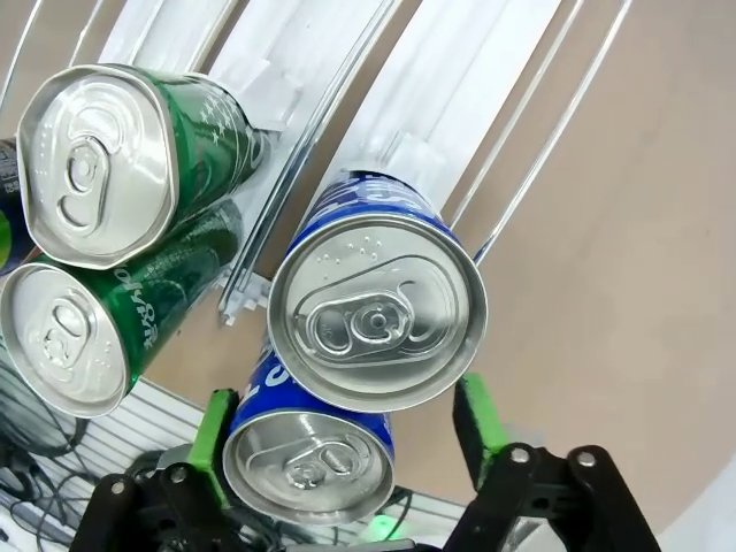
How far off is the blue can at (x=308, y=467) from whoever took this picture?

In this image, the depth of the blue can at (x=308, y=467) is roughly 11.2 centimetres.

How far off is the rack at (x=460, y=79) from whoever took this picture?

In this image, the depth of the rack at (x=460, y=79) is roughly 19.7 centimetres.

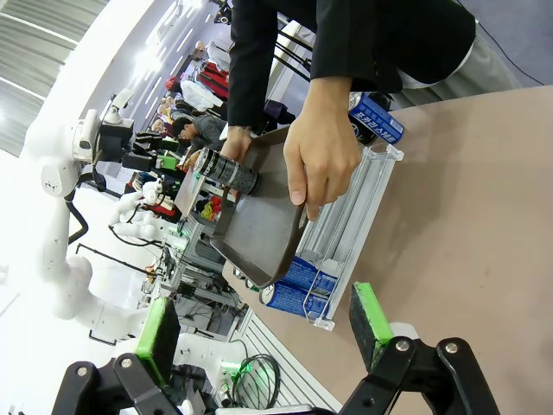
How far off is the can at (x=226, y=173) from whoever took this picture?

In this image, the depth of the can at (x=226, y=173) is roughly 65.1 centimetres.

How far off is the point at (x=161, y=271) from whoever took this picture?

In this image, the depth of the point at (x=161, y=271) is roughly 280.2 centimetres.

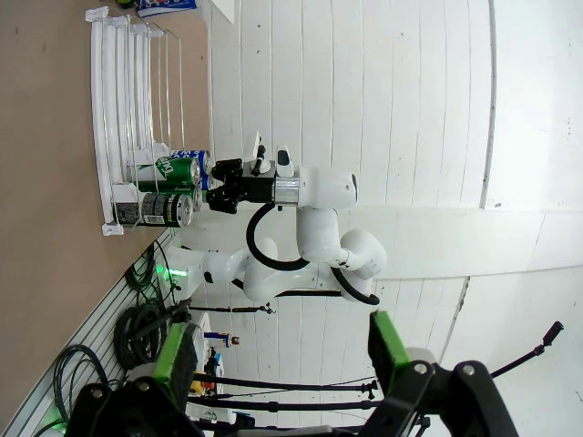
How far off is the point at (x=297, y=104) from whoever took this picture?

In this image, the depth of the point at (x=297, y=104) is roughly 202.3 centimetres.

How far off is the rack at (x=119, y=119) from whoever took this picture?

In this image, the depth of the rack at (x=119, y=119) is roughly 52.3 centimetres.

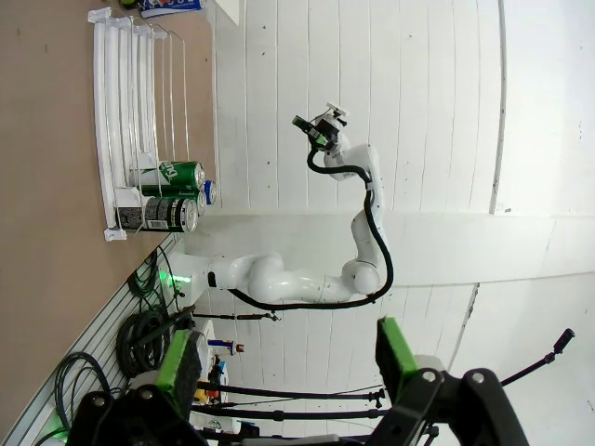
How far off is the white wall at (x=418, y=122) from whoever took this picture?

In this image, the depth of the white wall at (x=418, y=122) is roughly 204.3 centimetres.

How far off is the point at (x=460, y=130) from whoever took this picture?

In this image, the depth of the point at (x=460, y=130) is roughly 205.3 centimetres.

